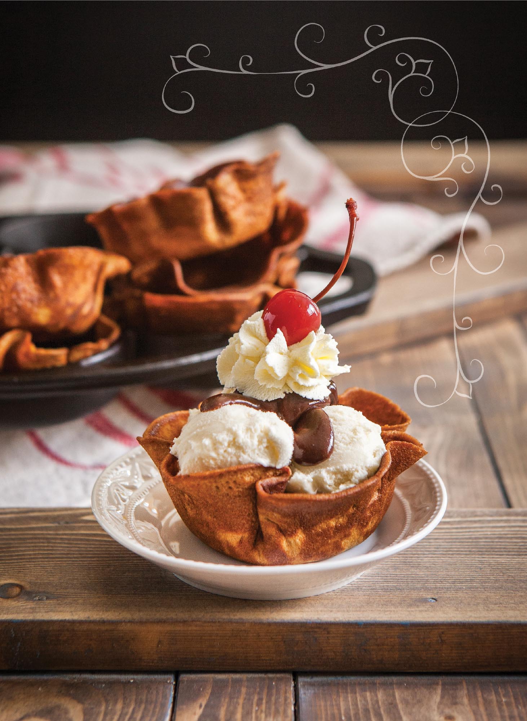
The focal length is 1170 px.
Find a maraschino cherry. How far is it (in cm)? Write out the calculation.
Pixel: (302, 305)
Endpoints: (270, 339), (355, 202)
Apparent span = √((355 - 270)² + (339 - 202)²) = 161 px
Actual span ≈ 7.1 cm
Depth = focal length × actual span / apparent span = 1170 × 7.1 / 161 = 51.6 cm
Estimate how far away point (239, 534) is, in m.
0.49
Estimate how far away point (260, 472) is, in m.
0.48
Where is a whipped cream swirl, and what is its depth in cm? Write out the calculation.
Pixel: (278, 362)
Endpoints: (217, 359), (349, 367)
Apparent span = √((349 - 217)² + (367 - 359)²) = 132 px
Actual span ≈ 5.7 cm
Depth = focal length × actual span / apparent span = 1170 × 5.7 / 132 = 50.5 cm
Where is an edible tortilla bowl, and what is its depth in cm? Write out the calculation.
Pixel: (274, 512)
Endpoints: (172, 501), (393, 490)
Apparent span = √((393 - 172)² + (501 - 490)²) = 221 px
Actual span ≈ 9.2 cm
Depth = focal length × actual span / apparent span = 1170 × 9.2 / 221 = 48.7 cm
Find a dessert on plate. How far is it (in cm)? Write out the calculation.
Pixel: (282, 445)
Endpoints: (253, 563), (348, 202)
Apparent span = √((348 - 253)² + (563 - 202)²) = 373 px
Actual span ≈ 15.8 cm
Depth = focal length × actual span / apparent span = 1170 × 15.8 / 373 = 49.6 cm
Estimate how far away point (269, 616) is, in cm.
49.3
